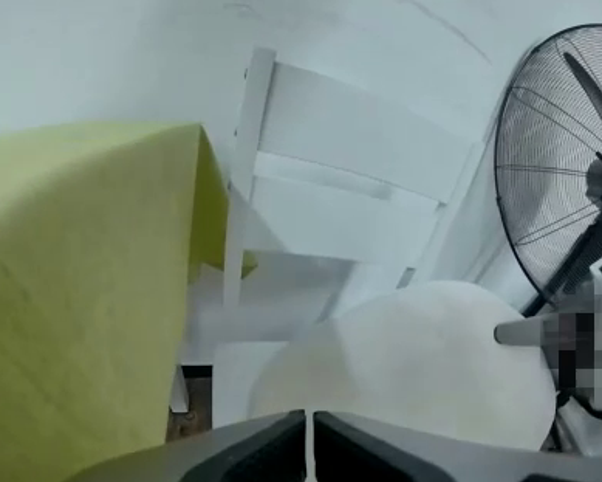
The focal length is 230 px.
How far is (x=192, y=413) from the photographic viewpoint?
58.1 cm

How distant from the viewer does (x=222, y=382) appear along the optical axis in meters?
0.323

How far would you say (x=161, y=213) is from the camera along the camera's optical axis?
18.9 centimetres

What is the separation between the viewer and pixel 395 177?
33.0 centimetres

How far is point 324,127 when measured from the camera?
0.280m

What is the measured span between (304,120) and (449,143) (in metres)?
0.224

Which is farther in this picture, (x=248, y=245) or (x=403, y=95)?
(x=403, y=95)

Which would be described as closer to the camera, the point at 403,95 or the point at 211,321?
the point at 403,95

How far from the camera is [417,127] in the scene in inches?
11.86

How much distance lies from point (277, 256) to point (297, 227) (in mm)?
224

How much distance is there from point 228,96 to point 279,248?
26.1cm

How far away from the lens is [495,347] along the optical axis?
0.664 ft

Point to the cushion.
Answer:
[448, 358]

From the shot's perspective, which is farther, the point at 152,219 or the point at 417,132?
the point at 417,132

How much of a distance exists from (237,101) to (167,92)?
11.3 cm

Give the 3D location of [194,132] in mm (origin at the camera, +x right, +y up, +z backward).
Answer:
(-131, 139, -277)

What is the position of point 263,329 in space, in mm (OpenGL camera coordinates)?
(-113, -260, -654)

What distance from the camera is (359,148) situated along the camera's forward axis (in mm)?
301
